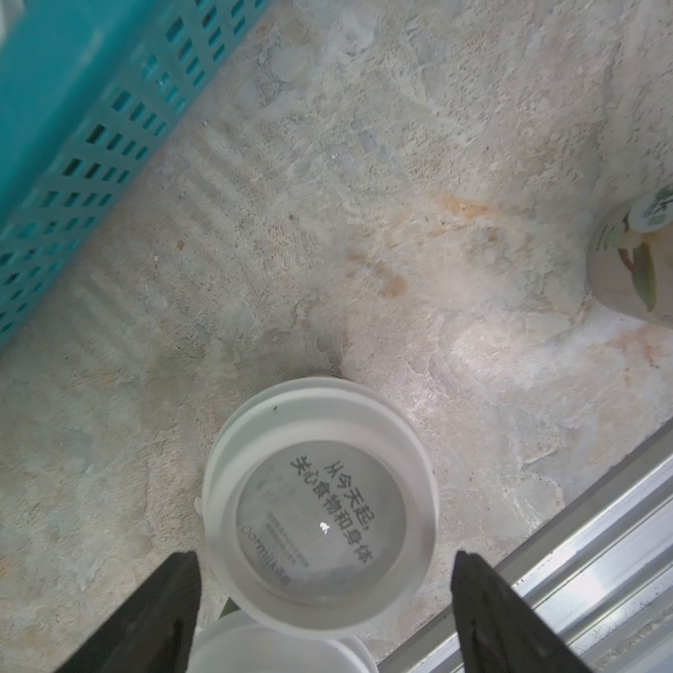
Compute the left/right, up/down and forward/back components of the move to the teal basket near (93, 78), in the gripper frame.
1.8 in left, then 3.9 in up, then 1.0 in forward
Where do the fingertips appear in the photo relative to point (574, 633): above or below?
above
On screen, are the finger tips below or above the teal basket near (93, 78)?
below
